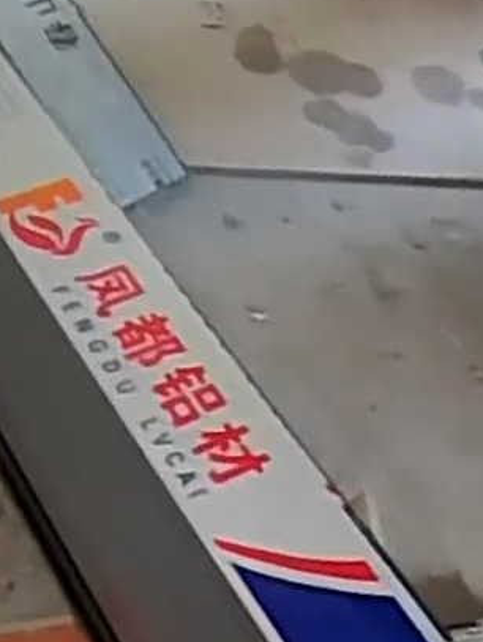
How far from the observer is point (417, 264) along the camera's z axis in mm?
509

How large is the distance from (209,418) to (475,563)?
6.15 inches

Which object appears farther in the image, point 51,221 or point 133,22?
point 133,22

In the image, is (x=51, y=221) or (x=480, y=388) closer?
(x=51, y=221)

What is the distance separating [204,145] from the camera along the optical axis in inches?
20.54

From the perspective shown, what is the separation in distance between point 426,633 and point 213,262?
0.23 meters

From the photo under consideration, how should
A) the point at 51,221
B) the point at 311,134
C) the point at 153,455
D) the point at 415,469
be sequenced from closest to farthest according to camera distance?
1. the point at 153,455
2. the point at 51,221
3. the point at 415,469
4. the point at 311,134

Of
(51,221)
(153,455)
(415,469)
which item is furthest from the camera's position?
(415,469)

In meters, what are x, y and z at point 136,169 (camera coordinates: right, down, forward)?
(-0.045, -0.065, 0.494)

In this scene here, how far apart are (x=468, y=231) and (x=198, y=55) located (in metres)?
0.15

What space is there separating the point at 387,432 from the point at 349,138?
148 millimetres

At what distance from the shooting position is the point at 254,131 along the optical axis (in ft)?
1.74

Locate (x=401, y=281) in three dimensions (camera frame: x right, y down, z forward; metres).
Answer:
(0.068, -0.017, 0.503)

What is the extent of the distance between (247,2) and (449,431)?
0.24 m

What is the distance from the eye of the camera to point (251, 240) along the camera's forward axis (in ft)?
1.65

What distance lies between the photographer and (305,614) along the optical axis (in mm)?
290

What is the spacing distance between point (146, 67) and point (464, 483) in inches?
9.47

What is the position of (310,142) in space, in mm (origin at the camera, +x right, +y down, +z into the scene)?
(31, -82, 531)

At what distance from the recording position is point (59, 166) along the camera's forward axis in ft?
1.27

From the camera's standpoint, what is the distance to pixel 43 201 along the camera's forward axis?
377mm

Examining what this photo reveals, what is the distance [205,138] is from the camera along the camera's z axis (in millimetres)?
524

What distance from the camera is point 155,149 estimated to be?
0.50m
